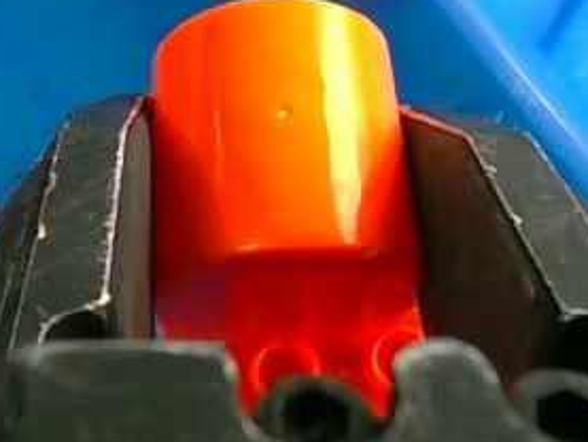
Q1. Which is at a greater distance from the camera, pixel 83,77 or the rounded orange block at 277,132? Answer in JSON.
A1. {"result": "pixel 83,77"}

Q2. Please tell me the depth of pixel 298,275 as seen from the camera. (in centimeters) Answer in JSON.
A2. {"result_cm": 9.3}

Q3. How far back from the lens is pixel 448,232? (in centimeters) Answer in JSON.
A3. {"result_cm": 9.0}

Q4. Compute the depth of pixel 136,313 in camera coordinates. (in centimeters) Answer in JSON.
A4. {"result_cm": 7.5}

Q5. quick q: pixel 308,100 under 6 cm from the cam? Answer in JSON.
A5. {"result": false}

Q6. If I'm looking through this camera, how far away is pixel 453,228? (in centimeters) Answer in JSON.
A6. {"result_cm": 8.9}

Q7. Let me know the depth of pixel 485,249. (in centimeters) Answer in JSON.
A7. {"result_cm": 7.9}

